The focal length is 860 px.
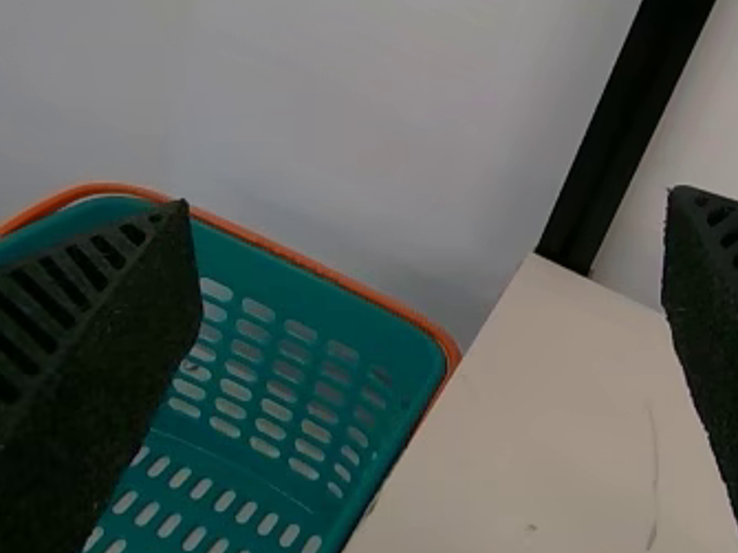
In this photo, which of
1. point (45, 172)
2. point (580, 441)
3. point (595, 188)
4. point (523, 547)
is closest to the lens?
point (523, 547)

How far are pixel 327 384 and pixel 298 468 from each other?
79 millimetres

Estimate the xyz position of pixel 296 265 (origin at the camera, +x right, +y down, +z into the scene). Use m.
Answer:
(-0.047, -0.009, 0.595)

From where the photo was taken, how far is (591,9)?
1.743 ft

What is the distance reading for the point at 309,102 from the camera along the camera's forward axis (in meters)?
0.653

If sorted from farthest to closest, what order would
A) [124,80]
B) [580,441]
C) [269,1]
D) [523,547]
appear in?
[124,80] → [269,1] → [580,441] → [523,547]

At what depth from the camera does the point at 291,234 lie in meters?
0.726

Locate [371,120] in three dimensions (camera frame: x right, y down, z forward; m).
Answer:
(0.002, -0.117, 0.639)

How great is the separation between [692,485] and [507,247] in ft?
0.802

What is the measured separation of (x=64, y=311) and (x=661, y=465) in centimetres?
41.6

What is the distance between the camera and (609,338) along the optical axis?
53.0 cm

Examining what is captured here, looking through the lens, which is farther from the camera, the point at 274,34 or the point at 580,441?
the point at 274,34

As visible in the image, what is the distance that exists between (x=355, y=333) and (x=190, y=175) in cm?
23.7

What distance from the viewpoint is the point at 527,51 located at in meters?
0.563

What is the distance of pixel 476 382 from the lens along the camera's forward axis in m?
0.478

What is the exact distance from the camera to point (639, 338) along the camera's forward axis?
1.763 feet

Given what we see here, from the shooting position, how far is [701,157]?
55.4cm

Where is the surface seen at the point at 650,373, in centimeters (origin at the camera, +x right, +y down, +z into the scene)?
(17.2, 6.0, 51.4)

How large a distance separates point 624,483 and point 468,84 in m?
0.290

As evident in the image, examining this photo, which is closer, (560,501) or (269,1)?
(560,501)

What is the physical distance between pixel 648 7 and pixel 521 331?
0.682ft

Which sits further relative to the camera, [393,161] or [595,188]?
[393,161]

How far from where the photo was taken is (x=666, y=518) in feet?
1.431
